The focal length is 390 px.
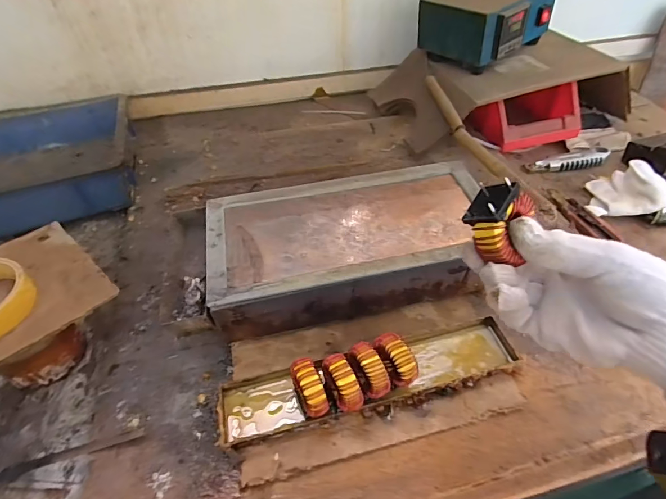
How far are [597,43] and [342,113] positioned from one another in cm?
79.7

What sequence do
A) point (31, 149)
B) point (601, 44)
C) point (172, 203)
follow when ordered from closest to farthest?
point (172, 203) < point (31, 149) < point (601, 44)

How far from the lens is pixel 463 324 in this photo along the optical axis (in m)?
0.43

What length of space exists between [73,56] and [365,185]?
0.65 meters

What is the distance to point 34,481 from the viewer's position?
38.0cm

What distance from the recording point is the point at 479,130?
75.9cm

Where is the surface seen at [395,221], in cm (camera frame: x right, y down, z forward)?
(7.3, -3.2, 45.5)

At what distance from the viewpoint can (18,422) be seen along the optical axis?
0.42m

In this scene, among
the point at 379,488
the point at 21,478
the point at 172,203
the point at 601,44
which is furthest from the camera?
the point at 601,44

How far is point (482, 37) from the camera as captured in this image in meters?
0.64

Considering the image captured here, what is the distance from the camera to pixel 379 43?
2.827 feet

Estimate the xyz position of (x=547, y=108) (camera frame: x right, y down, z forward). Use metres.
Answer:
(0.419, -0.276, 0.755)

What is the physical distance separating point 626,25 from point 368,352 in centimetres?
126.7

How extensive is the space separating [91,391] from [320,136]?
547 millimetres

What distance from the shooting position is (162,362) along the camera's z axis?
17.25 inches

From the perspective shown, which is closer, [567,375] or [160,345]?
[567,375]

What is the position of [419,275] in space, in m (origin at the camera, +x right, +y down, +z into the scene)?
(0.093, 0.027, 0.416)

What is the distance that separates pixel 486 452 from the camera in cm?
35.7

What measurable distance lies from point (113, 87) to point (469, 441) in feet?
2.86

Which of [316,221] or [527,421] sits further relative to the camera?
[316,221]

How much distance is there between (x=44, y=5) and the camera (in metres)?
0.69

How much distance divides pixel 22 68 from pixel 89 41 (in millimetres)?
138

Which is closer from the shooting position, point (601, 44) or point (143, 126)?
point (143, 126)
